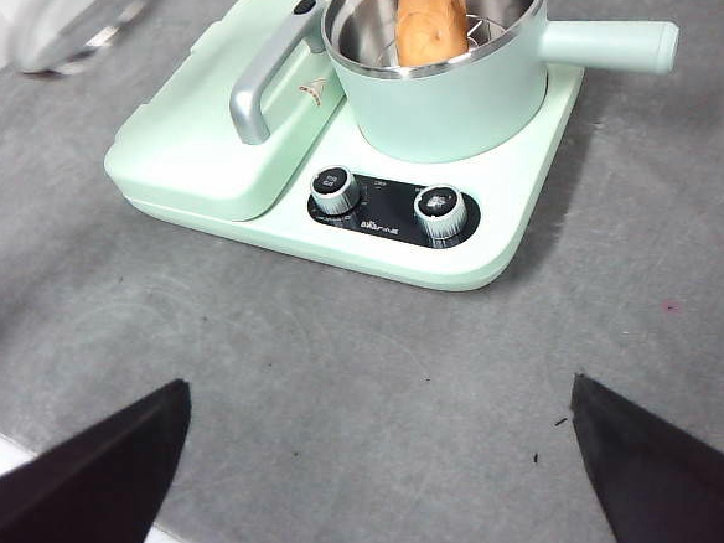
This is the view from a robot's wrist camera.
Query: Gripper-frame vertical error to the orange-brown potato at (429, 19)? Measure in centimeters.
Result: up 8.8
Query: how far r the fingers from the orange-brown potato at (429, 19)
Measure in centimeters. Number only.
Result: 32.6
